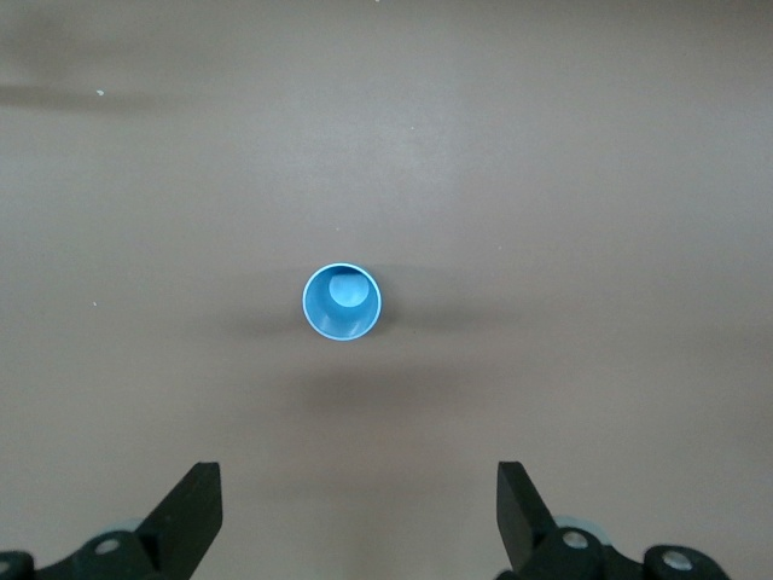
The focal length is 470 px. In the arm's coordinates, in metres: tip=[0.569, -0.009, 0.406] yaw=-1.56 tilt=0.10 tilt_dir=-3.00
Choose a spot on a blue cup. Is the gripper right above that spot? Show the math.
Blue cup: pixel (341, 303)
Where the gripper would land: (377, 288)
Gap right in the image ≈ -0.045 m
Gap up in the image ≈ -0.025 m
Image right, in the arm's axes = (cos(yaw), sin(yaw)) = (cos(-1.56), sin(-1.56)) = (0.011, -1.000)
Image up, in the arm's axes = (-sin(yaw), cos(yaw)) = (1.000, 0.011)
Move = gap right * image right + gap up * image up = -0.045 * (0.011, -1.000) + (-0.025) * (1.000, 0.011) = (-0.025, 0.045) m
New position = tip + move = (0.569, -0.009) + (-0.025, 0.045) = (0.544, 0.036) m
Length of the move = sqrt((-0.025)^2 + 0.045^2) = 0.051 m
Lined up (within 0.02 m)? 0.051 >= 0.02, so no
